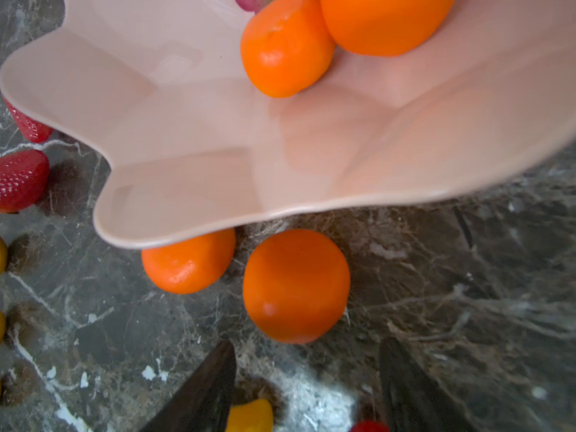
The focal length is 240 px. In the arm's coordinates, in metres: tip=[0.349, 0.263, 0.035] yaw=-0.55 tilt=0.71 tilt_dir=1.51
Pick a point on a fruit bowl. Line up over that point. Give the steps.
Fruit bowl: at (138, 59)
Spot straight below the gripper: (323, 333)
Gap right in the picture ≈ -0.090 m
Gap up in the picture ≈ 0.131 m
Picture right, in the arm's axes = (cos(yaw), sin(yaw)) = (cos(-0.55), sin(-0.55)) = (0.853, -0.523)
Picture up, in the arm's axes = (-sin(yaw), cos(yaw)) = (0.523, 0.853)
Move = gap right * picture right + gap up * picture up = -0.090 * (0.853, -0.523) + 0.131 * (0.523, 0.853) = (-0.008, 0.159) m
New position = tip + move = (0.349, 0.263) + (-0.008, 0.159) = (0.341, 0.422) m
Distance to move = sqrt((-0.008)^2 + 0.159^2) = 0.159 m
Lined up before moving (within 0.02 m)? 0.159 >= 0.02, so no
